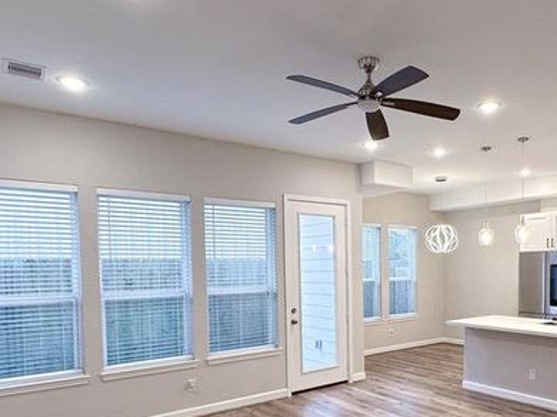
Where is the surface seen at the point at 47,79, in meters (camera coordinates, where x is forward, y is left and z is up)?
(3.89, 1.55, 0.85)

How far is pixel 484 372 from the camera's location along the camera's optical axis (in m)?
4.93

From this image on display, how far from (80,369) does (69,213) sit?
1.38 m

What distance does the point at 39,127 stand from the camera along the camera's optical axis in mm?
4559

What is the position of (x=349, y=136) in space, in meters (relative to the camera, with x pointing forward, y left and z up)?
(4.96, -0.77, 0.70)

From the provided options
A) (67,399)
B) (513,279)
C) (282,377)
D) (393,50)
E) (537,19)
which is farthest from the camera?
(513,279)

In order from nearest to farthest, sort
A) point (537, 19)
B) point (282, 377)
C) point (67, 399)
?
point (537, 19) < point (67, 399) < point (282, 377)

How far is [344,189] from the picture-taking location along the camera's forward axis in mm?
6107

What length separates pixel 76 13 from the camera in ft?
9.62

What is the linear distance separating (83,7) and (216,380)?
139 inches

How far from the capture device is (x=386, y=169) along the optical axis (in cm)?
607

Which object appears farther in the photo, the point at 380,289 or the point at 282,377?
the point at 380,289

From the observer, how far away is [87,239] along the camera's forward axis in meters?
4.59

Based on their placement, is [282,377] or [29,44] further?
[282,377]

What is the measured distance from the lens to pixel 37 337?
14.3 ft

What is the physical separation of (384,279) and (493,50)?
569 cm

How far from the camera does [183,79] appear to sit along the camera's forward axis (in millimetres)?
3725

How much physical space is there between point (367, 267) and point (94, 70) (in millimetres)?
5584

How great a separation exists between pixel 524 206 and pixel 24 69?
6977 mm

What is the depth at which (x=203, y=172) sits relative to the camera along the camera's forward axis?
5206 mm

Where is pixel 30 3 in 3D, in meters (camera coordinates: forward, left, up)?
(2.88, 1.20, 0.99)

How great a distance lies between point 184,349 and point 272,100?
8.55 ft

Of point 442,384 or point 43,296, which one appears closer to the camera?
point 43,296
